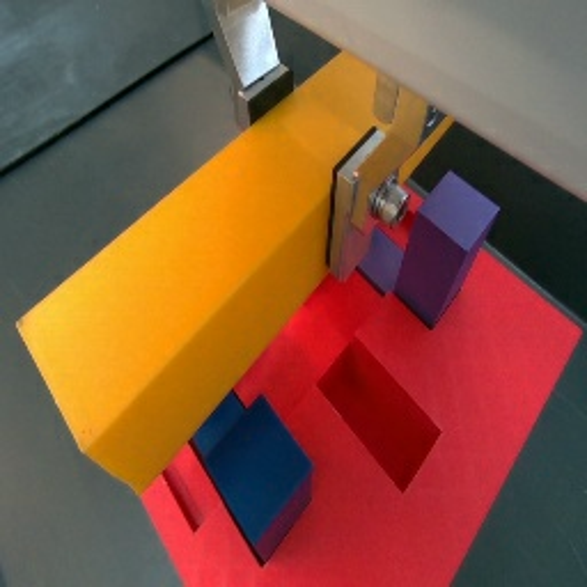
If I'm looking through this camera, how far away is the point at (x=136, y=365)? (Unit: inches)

3.2 in.

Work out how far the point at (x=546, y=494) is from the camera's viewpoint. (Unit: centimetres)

22.5 cm.

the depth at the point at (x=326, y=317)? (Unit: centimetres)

23.3 cm.

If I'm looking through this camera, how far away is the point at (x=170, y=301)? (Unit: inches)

3.6 in.

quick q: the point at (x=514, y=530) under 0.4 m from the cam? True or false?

True.

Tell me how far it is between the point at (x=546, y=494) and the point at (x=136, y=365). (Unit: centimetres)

26.0 cm.

